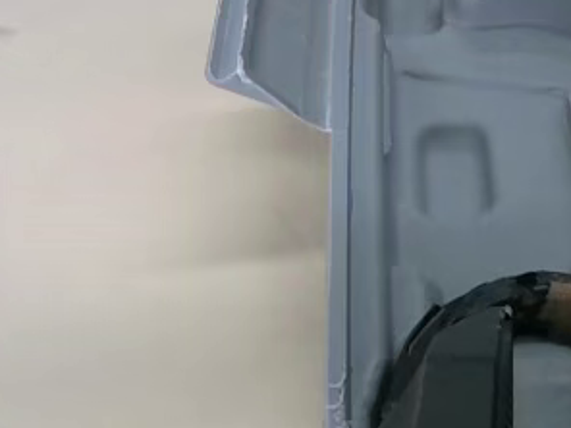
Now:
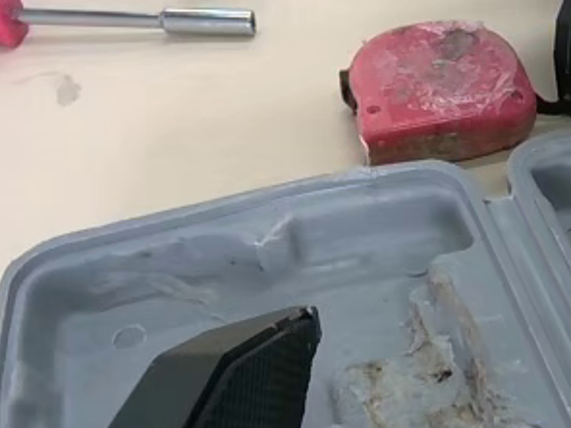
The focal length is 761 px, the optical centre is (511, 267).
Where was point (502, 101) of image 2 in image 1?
out of view
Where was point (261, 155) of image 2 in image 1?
out of view
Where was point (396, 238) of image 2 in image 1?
out of view
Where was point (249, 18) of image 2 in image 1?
out of view
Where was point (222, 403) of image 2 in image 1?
on the gripper
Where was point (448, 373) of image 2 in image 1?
out of view
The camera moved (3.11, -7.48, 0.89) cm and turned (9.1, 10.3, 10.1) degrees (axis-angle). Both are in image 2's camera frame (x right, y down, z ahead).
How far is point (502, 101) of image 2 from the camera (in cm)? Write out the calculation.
In image 1: out of view, so can't triangulate
Depth ~ 23.8 cm
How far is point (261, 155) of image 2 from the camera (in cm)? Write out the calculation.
In image 1: out of view, so can't triangulate
Depth ~ 24.9 cm
